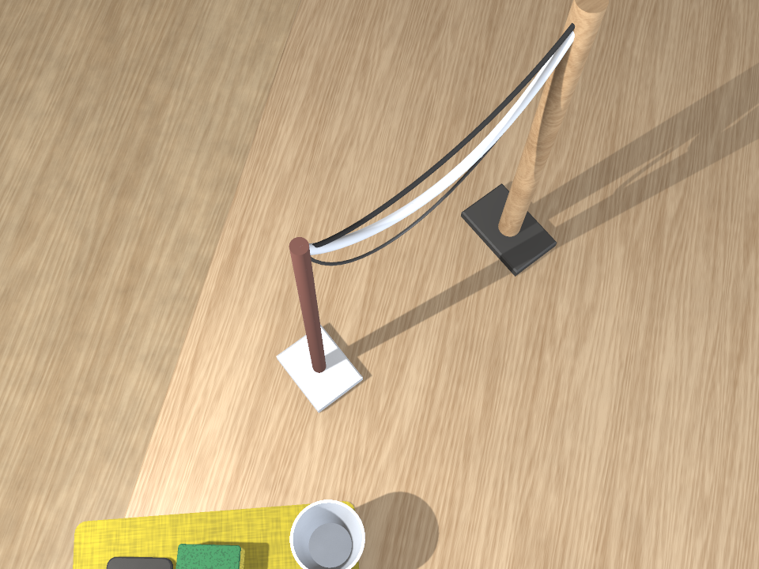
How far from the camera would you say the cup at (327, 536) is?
Maybe 0.952m.

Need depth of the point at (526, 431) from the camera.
It's 1.004m away.

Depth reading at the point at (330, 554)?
The point at (330, 554) sits about 0.945m away.

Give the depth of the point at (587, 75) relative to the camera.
I'd say 1.186m.

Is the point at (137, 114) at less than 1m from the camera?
no

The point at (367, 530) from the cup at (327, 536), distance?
About 0.044m, straight-line.

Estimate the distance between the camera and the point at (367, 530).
Close to 0.960m.

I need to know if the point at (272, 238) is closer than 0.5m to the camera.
no

